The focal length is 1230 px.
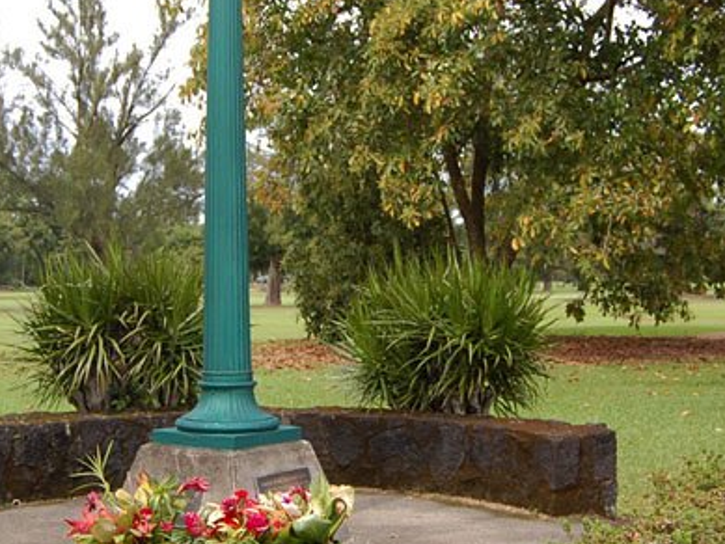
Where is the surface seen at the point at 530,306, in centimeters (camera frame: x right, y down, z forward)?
(112, 23, 823)

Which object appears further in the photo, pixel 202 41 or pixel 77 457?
pixel 202 41

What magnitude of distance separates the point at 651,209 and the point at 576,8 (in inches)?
166

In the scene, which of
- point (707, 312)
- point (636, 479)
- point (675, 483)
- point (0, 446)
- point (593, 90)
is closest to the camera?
point (675, 483)

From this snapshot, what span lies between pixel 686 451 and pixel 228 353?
5.99m

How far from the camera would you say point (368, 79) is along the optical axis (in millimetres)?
17947

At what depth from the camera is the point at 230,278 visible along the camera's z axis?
6.46 meters

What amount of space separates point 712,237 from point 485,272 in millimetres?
13633

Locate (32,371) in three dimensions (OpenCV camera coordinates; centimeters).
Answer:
(-252, 76, 934)

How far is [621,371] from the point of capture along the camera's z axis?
64.5 ft

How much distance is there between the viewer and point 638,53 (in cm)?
1935

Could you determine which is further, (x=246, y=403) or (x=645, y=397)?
(x=645, y=397)

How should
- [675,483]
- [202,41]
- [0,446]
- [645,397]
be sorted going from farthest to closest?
[202,41]
[645,397]
[0,446]
[675,483]

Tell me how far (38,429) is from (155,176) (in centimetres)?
2900

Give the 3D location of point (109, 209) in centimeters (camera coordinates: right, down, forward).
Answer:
(-724, -179, 3480)

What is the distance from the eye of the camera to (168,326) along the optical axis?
26.8 feet

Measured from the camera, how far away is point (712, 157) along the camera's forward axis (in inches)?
738

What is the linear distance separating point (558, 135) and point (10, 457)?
11581 millimetres

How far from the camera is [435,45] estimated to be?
17.9m

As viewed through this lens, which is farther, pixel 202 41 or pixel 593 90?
pixel 202 41

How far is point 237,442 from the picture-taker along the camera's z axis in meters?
6.17

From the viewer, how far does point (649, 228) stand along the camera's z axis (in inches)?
708

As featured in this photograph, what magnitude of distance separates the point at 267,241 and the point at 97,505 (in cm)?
4381
